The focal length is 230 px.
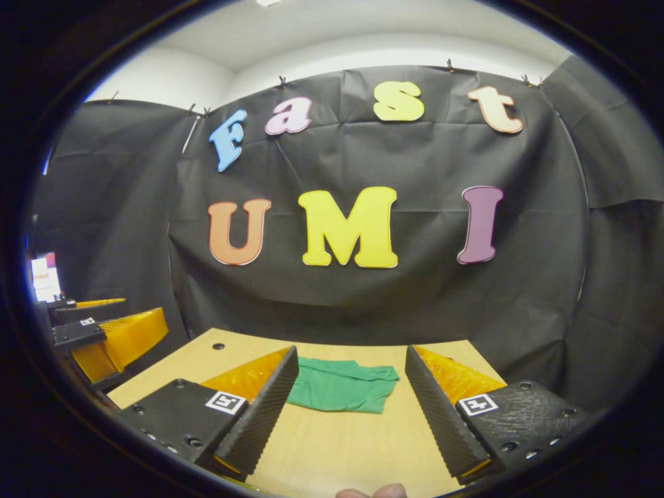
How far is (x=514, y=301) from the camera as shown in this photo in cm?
59.3

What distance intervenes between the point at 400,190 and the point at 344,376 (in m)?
0.701

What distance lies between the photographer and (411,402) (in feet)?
1.352

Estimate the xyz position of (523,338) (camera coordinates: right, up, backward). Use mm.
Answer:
(688, -371, -513)

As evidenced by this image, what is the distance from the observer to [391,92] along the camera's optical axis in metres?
0.677

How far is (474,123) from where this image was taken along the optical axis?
23.29 inches

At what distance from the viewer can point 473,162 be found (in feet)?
2.034

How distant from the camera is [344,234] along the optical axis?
2.520 ft

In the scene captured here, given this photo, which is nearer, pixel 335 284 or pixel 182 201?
pixel 335 284

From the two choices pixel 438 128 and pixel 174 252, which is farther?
pixel 174 252

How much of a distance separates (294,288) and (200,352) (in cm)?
48.1

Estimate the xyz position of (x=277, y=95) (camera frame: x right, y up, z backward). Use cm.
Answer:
(-29.1, 85.2, -80.7)

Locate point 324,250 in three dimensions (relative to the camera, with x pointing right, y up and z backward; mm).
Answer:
(-29, -7, -797)

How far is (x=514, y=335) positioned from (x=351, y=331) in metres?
0.654

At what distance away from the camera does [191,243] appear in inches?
34.83

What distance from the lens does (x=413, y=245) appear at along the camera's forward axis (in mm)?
701

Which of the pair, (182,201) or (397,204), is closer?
(397,204)

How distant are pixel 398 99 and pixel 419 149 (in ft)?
0.938

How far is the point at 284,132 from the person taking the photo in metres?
0.804

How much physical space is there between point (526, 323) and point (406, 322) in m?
0.481

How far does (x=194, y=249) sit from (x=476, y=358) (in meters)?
1.252
